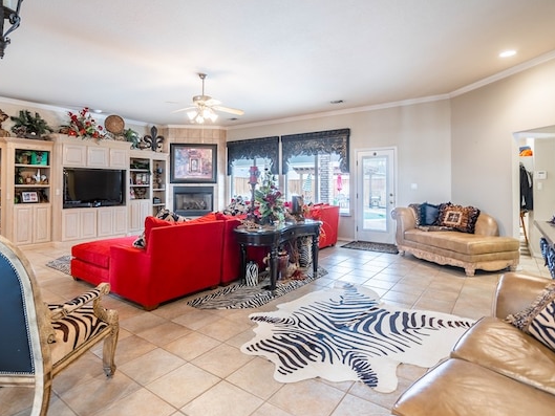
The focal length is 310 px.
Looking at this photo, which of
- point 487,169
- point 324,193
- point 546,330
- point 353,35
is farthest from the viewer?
point 324,193

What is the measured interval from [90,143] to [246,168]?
3827 millimetres

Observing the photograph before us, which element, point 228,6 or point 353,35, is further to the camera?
point 353,35

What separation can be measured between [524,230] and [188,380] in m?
6.62

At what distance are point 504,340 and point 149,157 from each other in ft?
25.9

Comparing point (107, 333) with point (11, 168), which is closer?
point (107, 333)

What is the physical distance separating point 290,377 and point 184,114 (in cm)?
687

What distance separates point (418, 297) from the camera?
351 cm

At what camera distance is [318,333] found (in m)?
2.63

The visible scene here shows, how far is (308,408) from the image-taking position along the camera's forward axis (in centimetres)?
174

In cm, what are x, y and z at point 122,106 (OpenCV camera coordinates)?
(-334, -219, 650)

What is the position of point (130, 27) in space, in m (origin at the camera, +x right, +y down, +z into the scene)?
(-1.58, -1.94, 3.24)

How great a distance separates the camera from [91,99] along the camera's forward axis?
5922mm

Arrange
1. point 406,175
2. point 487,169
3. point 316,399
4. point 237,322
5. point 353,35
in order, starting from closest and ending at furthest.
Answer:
point 316,399 → point 237,322 → point 353,35 → point 487,169 → point 406,175

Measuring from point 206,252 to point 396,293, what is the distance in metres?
2.25

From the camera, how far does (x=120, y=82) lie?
196 inches

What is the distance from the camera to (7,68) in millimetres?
4358

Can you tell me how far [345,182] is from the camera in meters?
7.08

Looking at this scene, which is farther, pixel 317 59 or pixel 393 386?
pixel 317 59

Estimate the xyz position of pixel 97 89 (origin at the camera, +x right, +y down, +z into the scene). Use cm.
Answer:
(-320, -210, 535)

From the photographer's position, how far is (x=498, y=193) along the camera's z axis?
4979 mm

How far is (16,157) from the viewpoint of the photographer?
5831mm

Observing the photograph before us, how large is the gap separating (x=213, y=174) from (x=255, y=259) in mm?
4915
